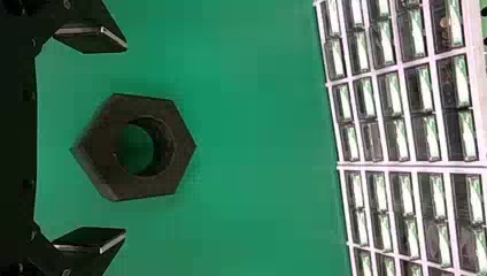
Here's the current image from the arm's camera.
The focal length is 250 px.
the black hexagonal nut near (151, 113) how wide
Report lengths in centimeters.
8.6 centimeters.
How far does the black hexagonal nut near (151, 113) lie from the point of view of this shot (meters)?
0.212 meters.
